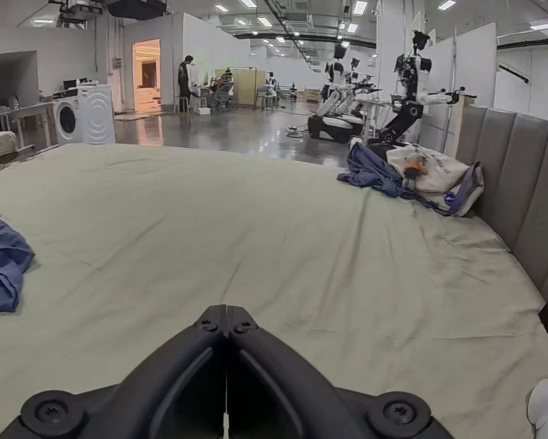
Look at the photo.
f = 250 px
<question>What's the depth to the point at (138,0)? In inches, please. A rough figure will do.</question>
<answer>162 inches</answer>
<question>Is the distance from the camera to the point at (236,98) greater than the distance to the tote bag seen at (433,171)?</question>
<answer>Yes</answer>
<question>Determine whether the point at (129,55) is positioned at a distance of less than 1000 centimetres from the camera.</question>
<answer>Yes</answer>
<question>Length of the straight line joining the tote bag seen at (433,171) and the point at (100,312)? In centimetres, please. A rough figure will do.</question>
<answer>95 centimetres</answer>
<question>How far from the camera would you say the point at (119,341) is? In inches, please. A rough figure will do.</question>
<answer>9 inches</answer>
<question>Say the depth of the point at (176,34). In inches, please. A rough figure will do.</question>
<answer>207 inches</answer>
